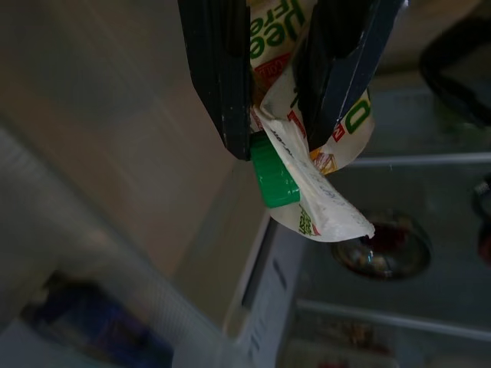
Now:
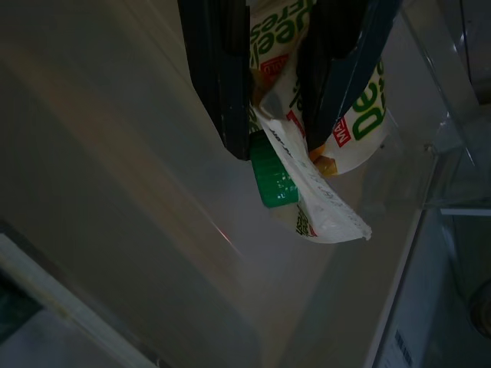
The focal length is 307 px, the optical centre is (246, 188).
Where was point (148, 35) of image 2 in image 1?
out of view
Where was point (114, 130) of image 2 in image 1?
out of view
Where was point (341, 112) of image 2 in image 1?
on the gripper
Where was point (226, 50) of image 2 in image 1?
on the gripper
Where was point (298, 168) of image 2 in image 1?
moved
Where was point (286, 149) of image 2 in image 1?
moved
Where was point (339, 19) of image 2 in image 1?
on the gripper
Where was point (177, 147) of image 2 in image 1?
[62, 59]
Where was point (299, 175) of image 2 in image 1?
moved
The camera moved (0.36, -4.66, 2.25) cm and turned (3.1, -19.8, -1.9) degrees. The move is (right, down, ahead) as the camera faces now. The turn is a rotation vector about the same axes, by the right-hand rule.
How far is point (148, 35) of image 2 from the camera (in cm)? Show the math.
Match in image 1: out of view, so can't triangulate
Depth by eye ~ 19.6 cm
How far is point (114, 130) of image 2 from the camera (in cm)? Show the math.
Match in image 1: out of view, so can't triangulate
Depth by eye ~ 18.0 cm
